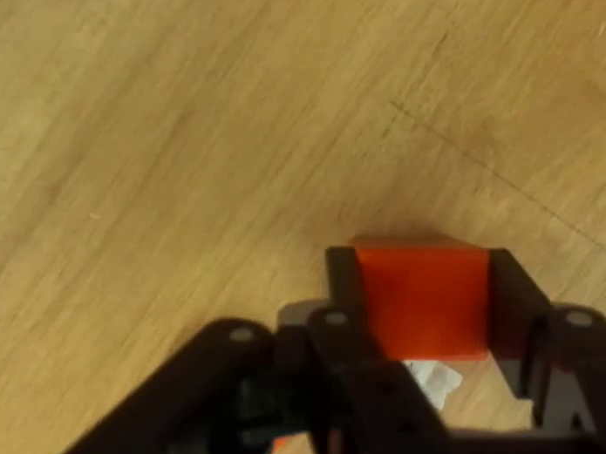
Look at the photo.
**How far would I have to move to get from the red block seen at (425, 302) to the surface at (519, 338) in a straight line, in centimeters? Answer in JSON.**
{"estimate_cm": 2.6}

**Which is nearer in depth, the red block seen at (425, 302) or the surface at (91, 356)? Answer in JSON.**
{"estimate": "red block seen at (425, 302)"}

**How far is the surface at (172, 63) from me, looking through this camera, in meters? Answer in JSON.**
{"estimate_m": 0.185}

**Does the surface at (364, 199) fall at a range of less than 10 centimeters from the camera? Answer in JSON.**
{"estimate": false}

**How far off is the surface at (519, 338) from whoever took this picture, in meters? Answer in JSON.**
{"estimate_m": 0.138}

